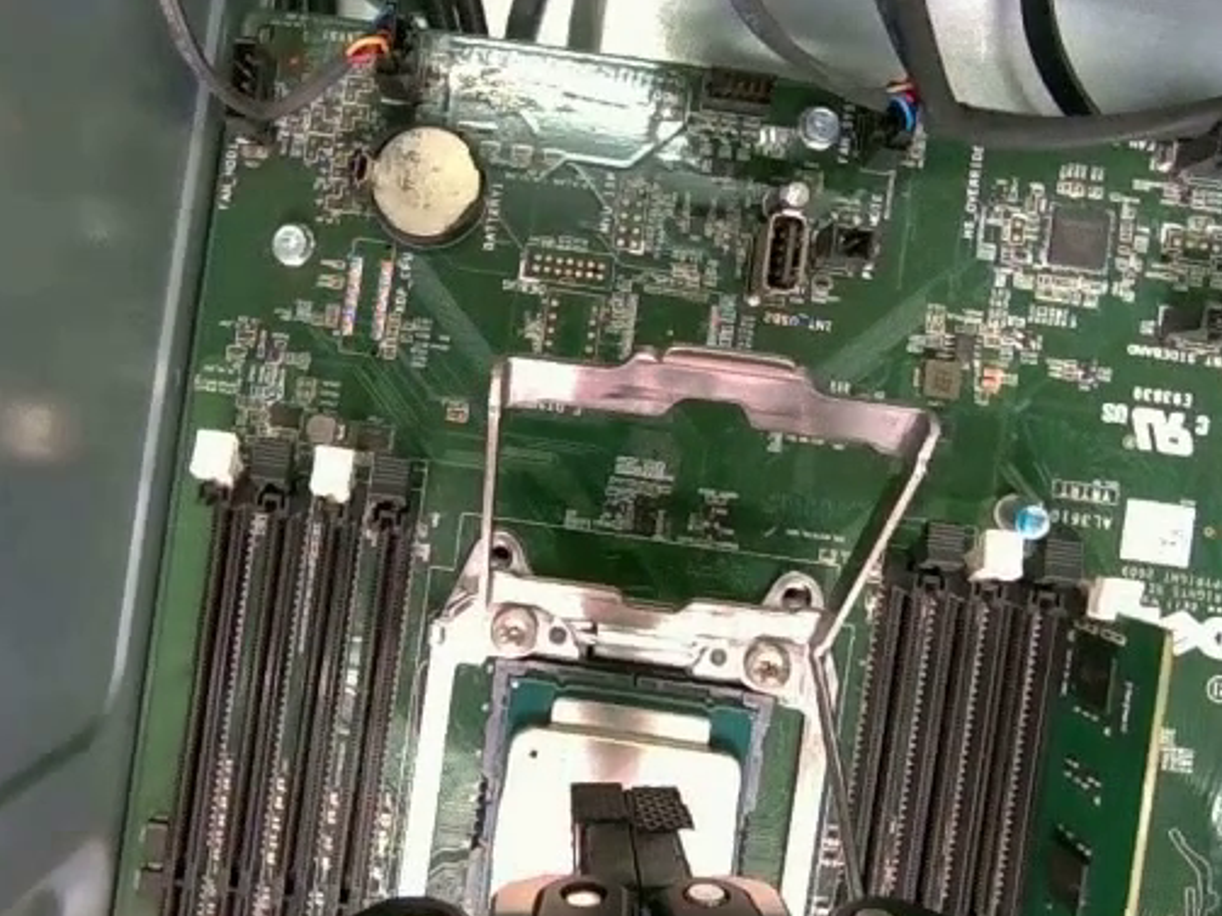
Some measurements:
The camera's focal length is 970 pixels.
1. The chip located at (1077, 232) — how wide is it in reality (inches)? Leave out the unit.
0.5
